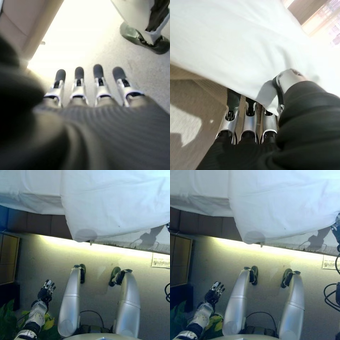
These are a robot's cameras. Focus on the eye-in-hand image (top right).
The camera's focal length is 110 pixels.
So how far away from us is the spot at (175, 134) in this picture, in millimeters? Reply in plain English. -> From where the picture was taken, the spot at (175, 134) is about 162 millimeters away.
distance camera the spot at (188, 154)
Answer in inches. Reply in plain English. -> The estimated depth of the spot at (188, 154) from the camera is 6.3 inches.
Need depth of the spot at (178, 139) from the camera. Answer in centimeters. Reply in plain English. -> The camera is separated from the spot at (178, 139) by 16.2 centimeters.
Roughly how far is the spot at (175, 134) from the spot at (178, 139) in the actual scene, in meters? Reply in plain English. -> Straight-line distance, the spot at (175, 134) to the spot at (178, 139): 0.009 meters.
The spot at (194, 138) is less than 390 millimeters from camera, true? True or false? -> True.
